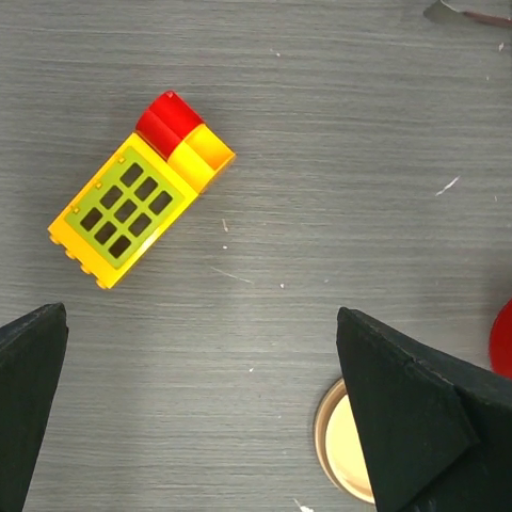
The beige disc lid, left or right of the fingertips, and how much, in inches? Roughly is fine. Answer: 4 right
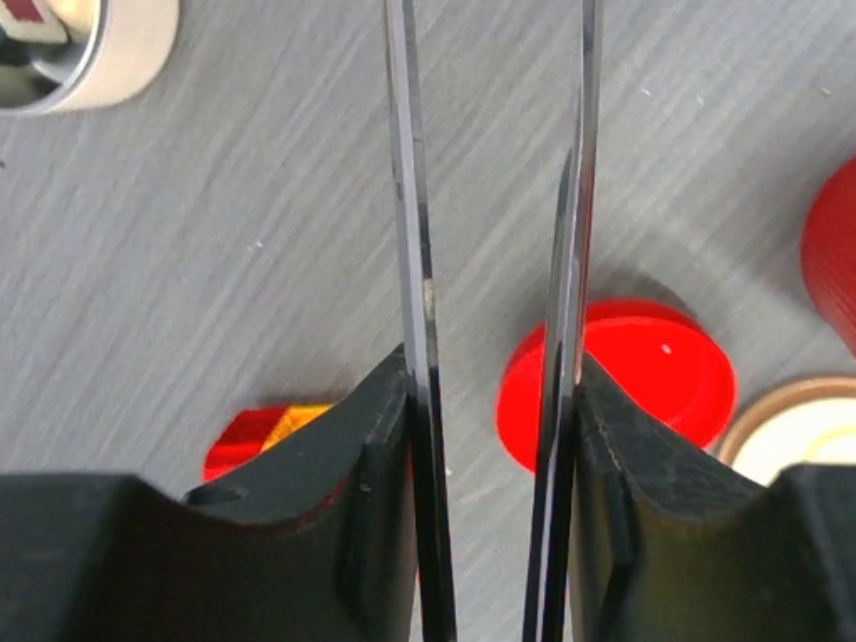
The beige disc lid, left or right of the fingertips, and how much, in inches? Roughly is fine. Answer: 6 right
